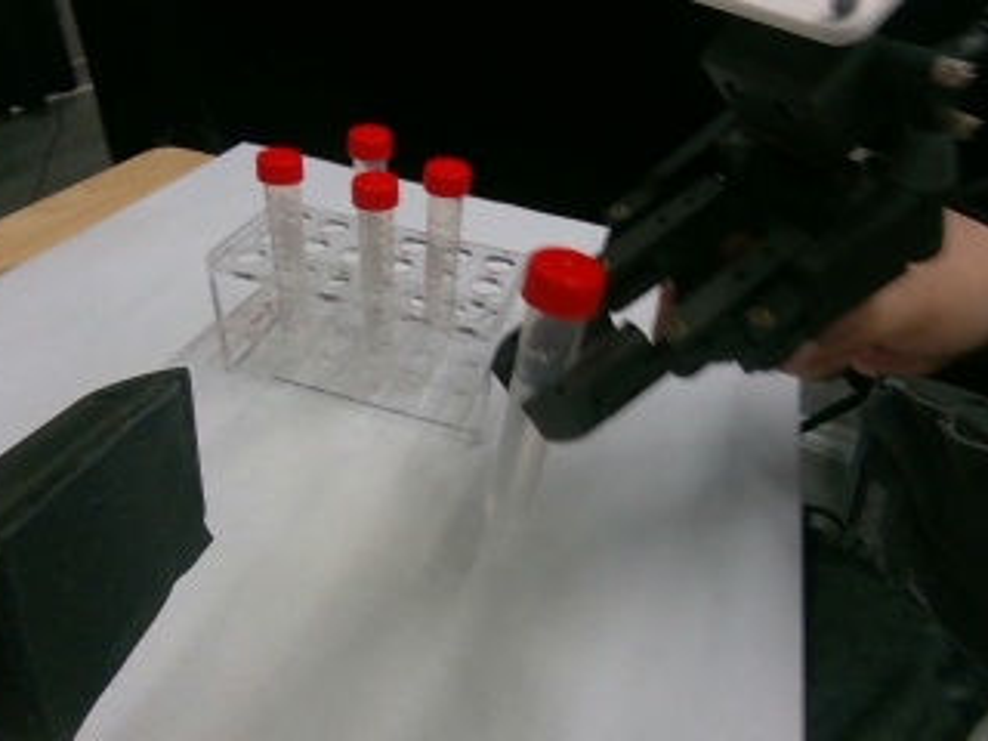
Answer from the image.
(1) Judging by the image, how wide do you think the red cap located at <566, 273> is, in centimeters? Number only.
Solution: 2.0
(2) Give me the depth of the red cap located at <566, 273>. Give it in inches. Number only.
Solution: 6.8
